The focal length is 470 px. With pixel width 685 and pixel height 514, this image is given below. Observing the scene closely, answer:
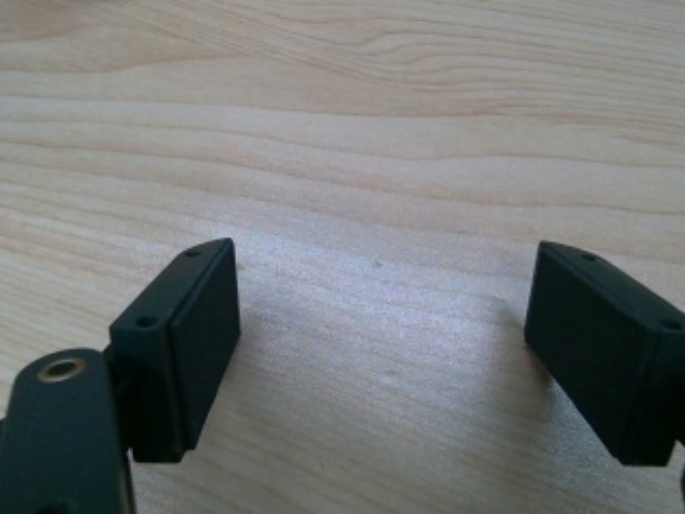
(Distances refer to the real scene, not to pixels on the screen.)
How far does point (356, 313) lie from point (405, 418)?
0.025 m

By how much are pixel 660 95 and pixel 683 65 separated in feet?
0.060

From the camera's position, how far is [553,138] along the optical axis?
0.132 meters

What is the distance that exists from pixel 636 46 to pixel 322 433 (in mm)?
157

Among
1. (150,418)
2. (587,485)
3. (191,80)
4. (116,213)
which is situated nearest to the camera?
(150,418)

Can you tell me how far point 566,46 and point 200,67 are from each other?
4.68 inches

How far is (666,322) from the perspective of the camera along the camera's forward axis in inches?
2.46

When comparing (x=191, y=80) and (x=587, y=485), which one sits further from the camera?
(x=191, y=80)

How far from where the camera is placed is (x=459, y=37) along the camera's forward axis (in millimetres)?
153

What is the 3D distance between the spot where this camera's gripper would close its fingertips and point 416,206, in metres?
0.023

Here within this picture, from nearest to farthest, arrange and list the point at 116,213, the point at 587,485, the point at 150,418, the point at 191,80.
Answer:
the point at 150,418
the point at 587,485
the point at 116,213
the point at 191,80

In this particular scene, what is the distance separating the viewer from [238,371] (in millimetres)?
100

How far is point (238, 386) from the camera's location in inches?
3.87

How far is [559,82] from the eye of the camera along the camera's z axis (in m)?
0.143

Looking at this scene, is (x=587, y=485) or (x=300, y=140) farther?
(x=300, y=140)

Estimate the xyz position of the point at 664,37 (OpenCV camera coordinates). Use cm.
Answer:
(10.8, -7.3, 15.3)

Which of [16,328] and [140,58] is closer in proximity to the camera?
[16,328]

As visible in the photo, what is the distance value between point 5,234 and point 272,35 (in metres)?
0.099

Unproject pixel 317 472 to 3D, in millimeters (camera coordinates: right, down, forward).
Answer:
(-5, 42, 90)

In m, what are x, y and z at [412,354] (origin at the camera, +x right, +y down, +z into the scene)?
(0.015, 0.021, 0.101)

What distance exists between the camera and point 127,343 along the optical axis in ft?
0.202

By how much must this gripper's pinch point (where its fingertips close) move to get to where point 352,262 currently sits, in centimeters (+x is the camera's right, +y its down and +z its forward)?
(-0.7, -0.5, 0.0)

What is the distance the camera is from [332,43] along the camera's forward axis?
0.497 ft

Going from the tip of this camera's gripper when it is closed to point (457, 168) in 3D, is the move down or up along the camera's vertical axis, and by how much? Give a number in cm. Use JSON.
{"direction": "up", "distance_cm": 3.1}

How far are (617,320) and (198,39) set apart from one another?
14.7cm

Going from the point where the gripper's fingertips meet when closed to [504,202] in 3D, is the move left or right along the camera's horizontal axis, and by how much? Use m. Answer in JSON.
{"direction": "right", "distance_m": 0.032}

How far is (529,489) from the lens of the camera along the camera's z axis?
0.088m
